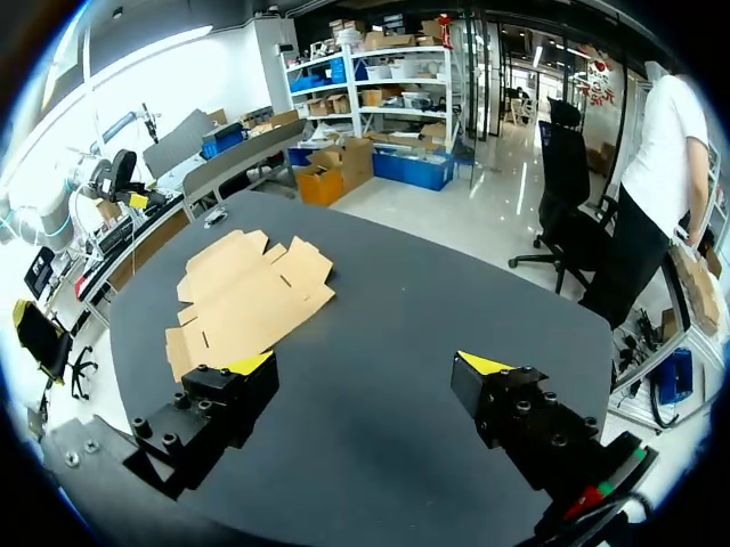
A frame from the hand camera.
<question>Which would the camera see as farther away: the spot at (253,267) or the spot at (505,277)?</question>
<answer>The spot at (253,267)</answer>
<question>Which would the camera see as farther away: the spot at (162,248) or the spot at (256,116)?</question>
<answer>The spot at (256,116)</answer>
<question>Which would the camera see as farther away: the spot at (251,87) or the spot at (191,132)?</question>
<answer>The spot at (251,87)</answer>
<question>What's the range from the camera to the spot at (345,100)?</question>
<answer>2.35 m</answer>
<question>how far is it the spot at (505,277) to the spot at (162,248)</question>
<answer>0.99 m</answer>
<question>In the actual world, the spot at (191,132) is how far from the spot at (253,267)?</question>
<answer>3.03 m</answer>
